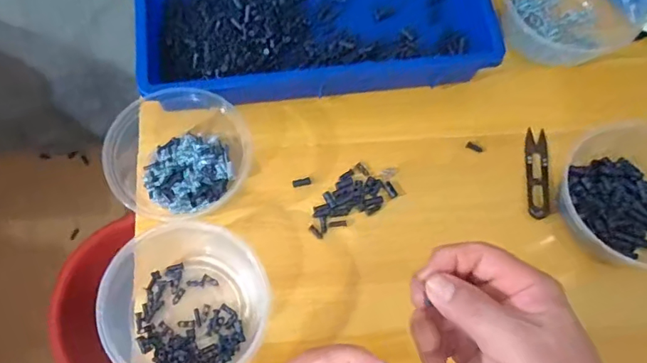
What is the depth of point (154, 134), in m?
0.466
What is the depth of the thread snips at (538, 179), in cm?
51.6
